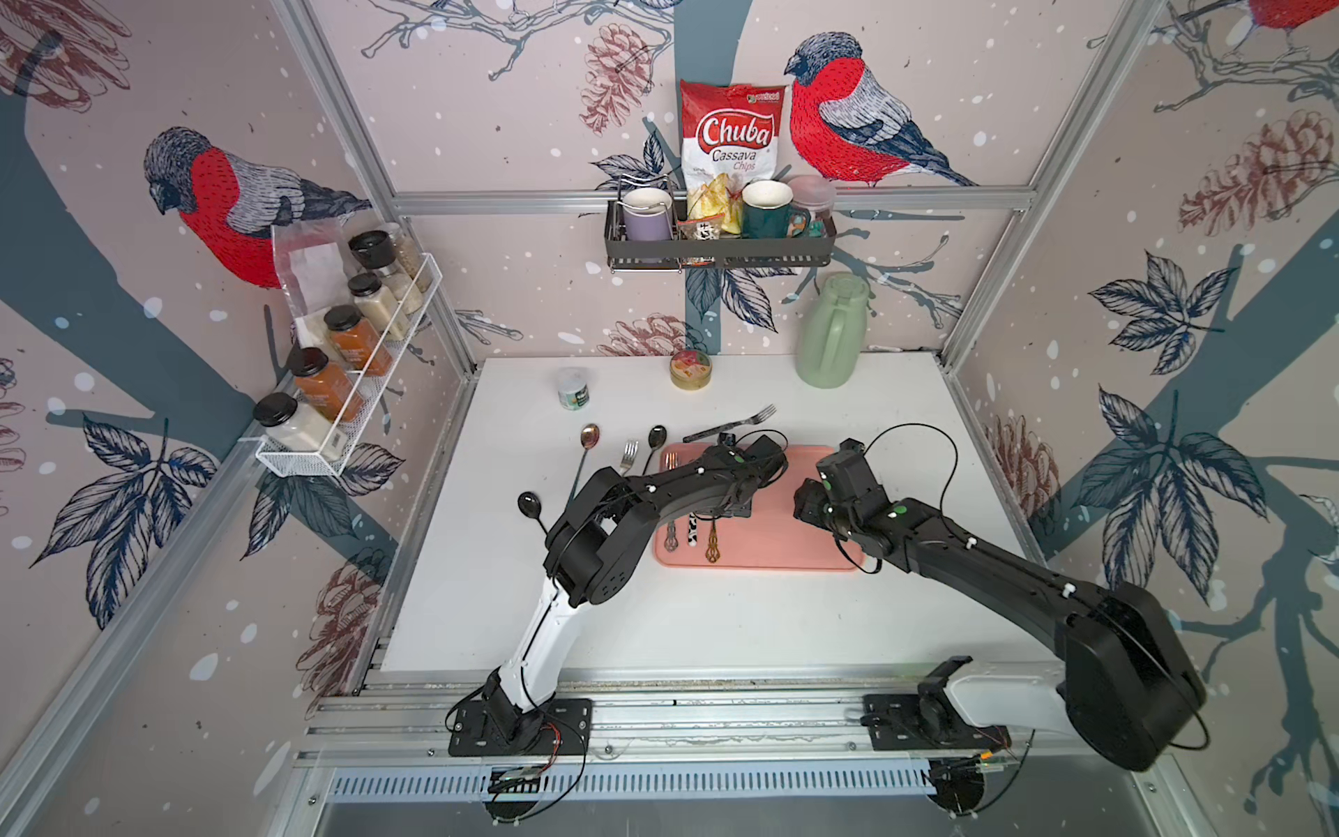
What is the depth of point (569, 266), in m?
1.09
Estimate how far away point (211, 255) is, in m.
0.62
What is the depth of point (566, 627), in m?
0.59
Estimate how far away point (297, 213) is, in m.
0.75
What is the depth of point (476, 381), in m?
1.22
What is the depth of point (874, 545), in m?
0.62
